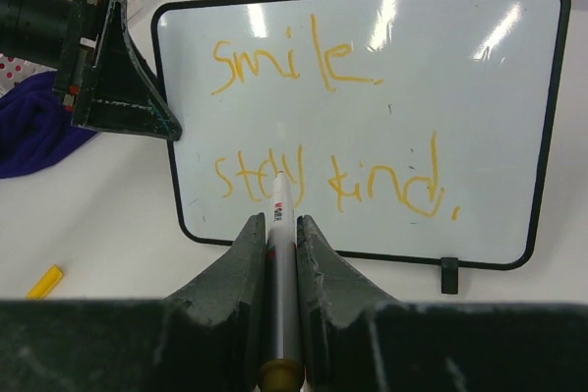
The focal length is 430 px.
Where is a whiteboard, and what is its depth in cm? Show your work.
Pixel: (371, 89)
Edge pixels: (169, 147), (551, 119)
Apparent size = sqrt((551 - 169)^2 + (147 - 119)^2) = 383 px
True size ≈ 29.7 cm
Distance from the camera = focal length * true size / apparent size = 430 * 29.7 / 383 = 33.3 cm
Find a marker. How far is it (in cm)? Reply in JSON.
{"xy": [281, 369], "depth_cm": 8.1}
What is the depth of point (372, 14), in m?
0.30
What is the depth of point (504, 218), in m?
0.31
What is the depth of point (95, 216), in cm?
46.6
